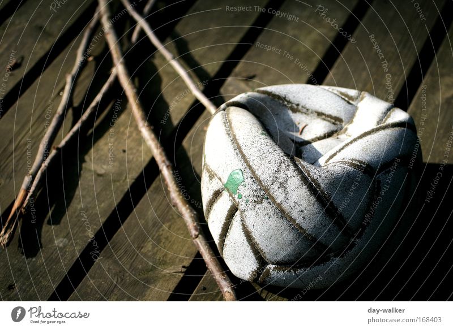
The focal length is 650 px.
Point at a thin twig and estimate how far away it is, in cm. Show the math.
Location: (67, 139)
Opposite edges: (22, 211), (115, 69)
Apparent span = √((115 − 22)² + (211 − 69)²) = 170 px
Actual span ≈ 17.6 cm
Distance from the camera = focal length × actual span / apparent span = 650 × 17.6 / 170 = 67.3 cm
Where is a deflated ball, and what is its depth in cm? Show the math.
Location: (305, 181)
Opposite edges: (213, 235), (412, 120)
Apparent span = √((412 − 213)² + (235 − 120)²) = 230 px
Actual span ≈ 19.1 cm
Distance from the camera = focal length × actual span / apparent span = 650 × 19.1 / 230 = 54.0 cm
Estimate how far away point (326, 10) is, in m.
0.759
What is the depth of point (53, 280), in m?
0.604
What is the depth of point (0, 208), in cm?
64.5
